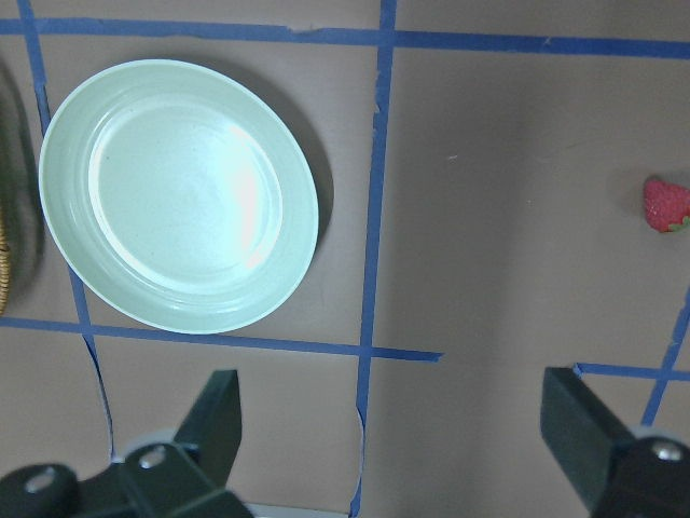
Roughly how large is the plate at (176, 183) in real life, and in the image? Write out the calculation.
Physical size ≈ 19.6 cm
Opposite edges: (73, 91), (283, 301)
Apparent size = sqrt((283 - 73)^2 + (301 - 91)^2) = 297 px
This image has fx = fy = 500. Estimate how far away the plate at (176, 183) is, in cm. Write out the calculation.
Depth = focal length * physical size / apparent size = 500 * 19.6 / 297 = 33.0 cm
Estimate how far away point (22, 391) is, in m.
0.464
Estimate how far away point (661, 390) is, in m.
0.407
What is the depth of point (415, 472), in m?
0.465
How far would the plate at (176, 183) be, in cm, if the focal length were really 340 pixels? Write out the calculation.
Depth = focal length * physical size / apparent size = 340 * 19.6 / 297 = 22.4 cm
